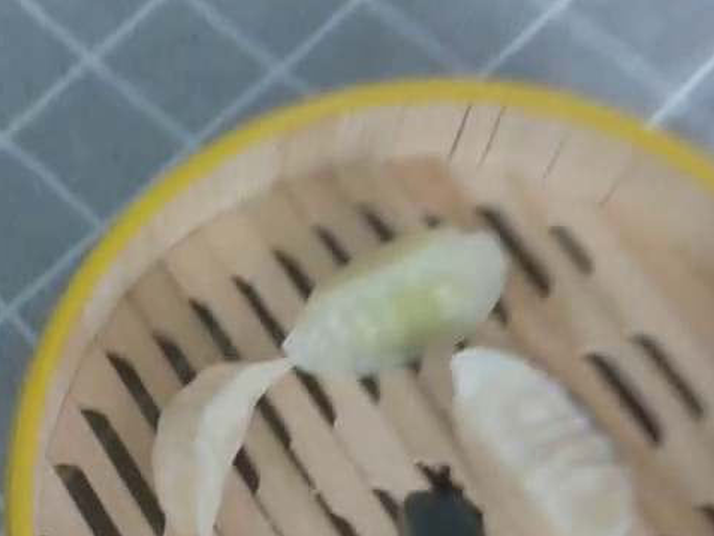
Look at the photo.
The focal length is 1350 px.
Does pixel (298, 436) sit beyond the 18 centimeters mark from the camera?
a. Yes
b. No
a
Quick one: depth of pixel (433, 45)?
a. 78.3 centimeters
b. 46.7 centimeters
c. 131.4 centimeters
b
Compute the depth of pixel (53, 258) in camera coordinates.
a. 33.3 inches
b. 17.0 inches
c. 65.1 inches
b
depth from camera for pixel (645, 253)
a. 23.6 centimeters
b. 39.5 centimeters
b
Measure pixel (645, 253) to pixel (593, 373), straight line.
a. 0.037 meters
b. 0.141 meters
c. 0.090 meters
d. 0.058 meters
a
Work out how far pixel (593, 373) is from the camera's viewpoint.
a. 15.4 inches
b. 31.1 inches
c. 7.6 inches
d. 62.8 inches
a
